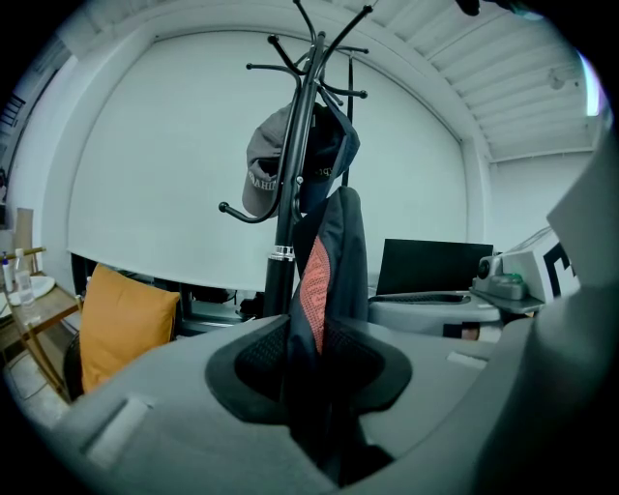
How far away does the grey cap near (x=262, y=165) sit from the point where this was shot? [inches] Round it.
10 in
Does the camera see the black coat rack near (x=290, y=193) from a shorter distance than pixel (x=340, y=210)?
No
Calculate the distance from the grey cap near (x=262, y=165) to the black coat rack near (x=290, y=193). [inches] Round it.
4 in
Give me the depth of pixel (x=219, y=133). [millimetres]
491 mm
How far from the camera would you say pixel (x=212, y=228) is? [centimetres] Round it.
52 cm
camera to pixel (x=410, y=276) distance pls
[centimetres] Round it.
42 cm
